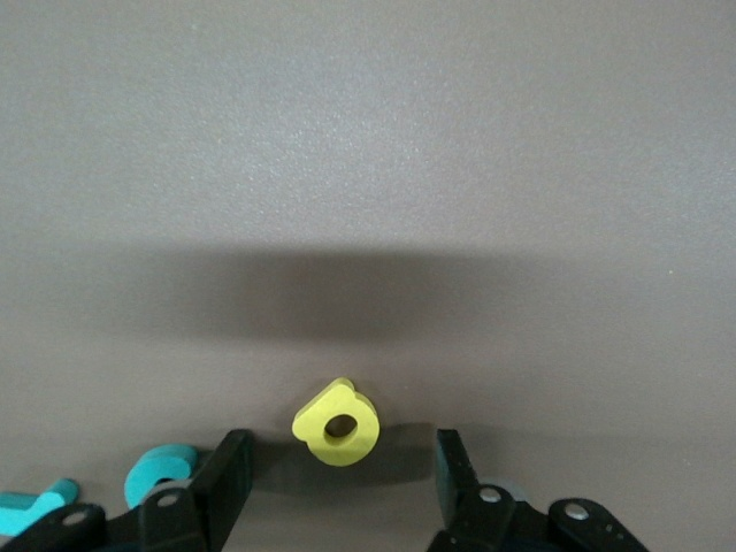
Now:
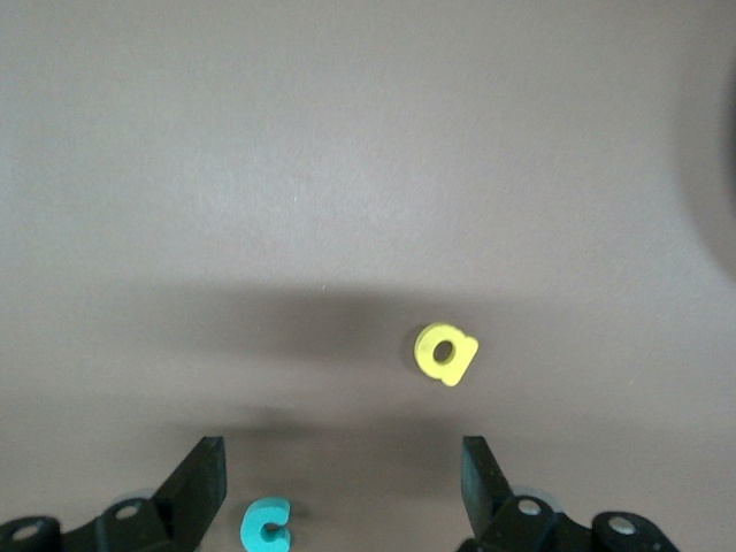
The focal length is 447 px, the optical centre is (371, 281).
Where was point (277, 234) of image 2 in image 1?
[145, 61]
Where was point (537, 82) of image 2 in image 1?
out of view
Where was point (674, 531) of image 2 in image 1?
[725, 470]
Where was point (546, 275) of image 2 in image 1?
[547, 116]
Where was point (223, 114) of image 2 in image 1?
out of view
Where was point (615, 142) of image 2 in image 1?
out of view
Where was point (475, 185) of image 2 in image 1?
out of view
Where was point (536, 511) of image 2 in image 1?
on the gripper
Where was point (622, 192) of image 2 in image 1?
out of view
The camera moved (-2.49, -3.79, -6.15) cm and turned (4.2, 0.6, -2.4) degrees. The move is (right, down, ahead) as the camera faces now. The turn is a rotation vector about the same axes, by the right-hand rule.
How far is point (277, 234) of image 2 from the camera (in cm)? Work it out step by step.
In image 1: (145, 61)
Lens distortion: small
Corrected for the turn = (145, 61) rotated by (-4.2, -0.6, 2.4) degrees = (155, 90)
Disparity in y = 90 - 234 = -144 px
Pixels from centre = 90 - 281 = -191 px
Depth = (focal length * move down - pixels from centre * move ahead) / disparity = (447 * (-3.79) - (-191) * (-6.15)) / (-144) = (-1694.13 - 1174.65) / (-144) = -2868.78 / (-144) = 19.9 cm
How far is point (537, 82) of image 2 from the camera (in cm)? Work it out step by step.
In image 1: out of view, so can't triangulate
Depth: about 20.5 cm
